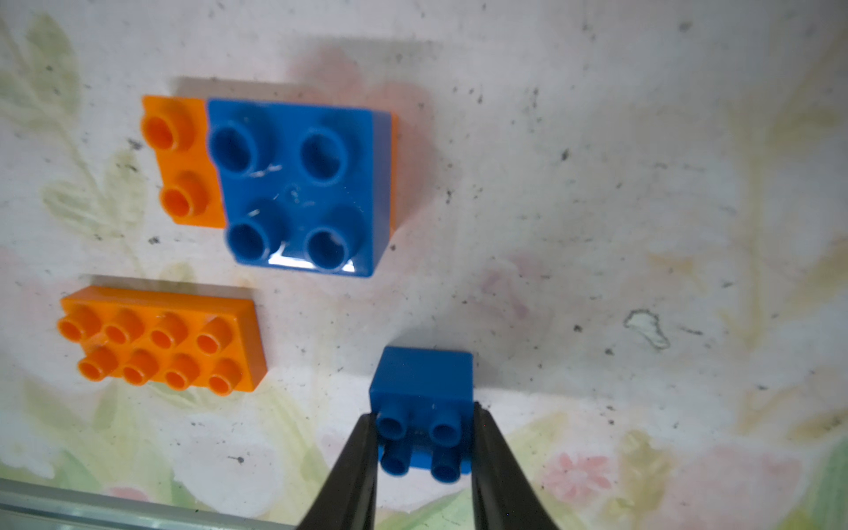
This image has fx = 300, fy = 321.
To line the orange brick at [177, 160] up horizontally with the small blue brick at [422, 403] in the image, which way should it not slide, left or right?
left
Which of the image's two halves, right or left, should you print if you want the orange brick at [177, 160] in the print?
left
